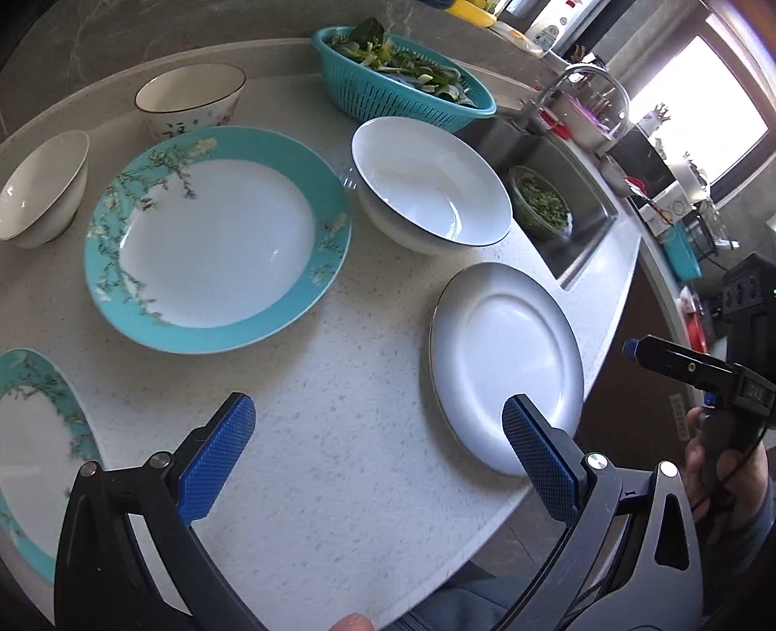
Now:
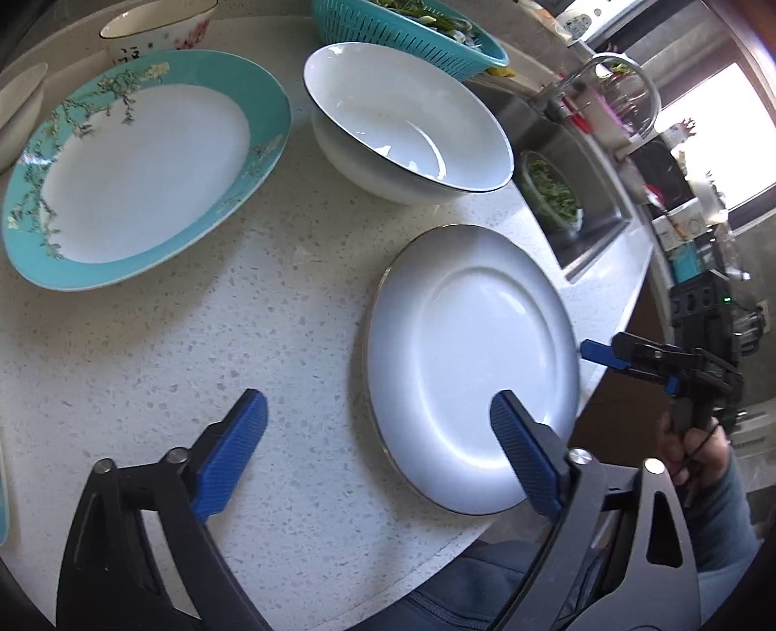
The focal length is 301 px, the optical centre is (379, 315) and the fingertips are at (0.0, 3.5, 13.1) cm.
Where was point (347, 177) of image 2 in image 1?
[392, 239]
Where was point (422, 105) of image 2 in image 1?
[436, 166]
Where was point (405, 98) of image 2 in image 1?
[422, 162]
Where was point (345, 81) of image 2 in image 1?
[376, 153]
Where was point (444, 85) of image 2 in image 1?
[450, 147]
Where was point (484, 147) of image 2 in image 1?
[489, 197]
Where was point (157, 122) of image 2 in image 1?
[218, 196]
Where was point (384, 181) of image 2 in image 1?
[419, 241]
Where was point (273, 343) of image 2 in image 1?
[366, 371]
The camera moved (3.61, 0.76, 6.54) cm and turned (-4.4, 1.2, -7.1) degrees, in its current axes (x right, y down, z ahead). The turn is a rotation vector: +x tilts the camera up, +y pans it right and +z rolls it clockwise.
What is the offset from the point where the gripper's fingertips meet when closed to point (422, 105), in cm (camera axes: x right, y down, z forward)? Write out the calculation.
Match in image 1: (436, 166)
Lens distortion: too large to triangulate
Depth by eye ≈ 23.5 cm
Right of the camera ≈ 4.1 cm
Down from the camera ≈ -20.1 cm
Offset = (right, down, depth) - fingertips = (4.1, -20.1, 23.5) - (0.0, 3.5, 13.1) = (4.1, -23.6, 10.4) cm
Between the fingers? no
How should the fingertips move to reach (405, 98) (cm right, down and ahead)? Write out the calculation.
Match in image 1: (422, 162)
Lens distortion: too large to triangulate
Depth by eye ≈ 22.8 cm
Right of the camera ≈ 2.4 cm
Down from the camera ≈ -20.3 cm
Offset = (right, down, depth) - fingertips = (2.4, -20.3, 22.8) - (0.0, 3.5, 13.1) = (2.4, -23.8, 9.7) cm
Between the fingers? no
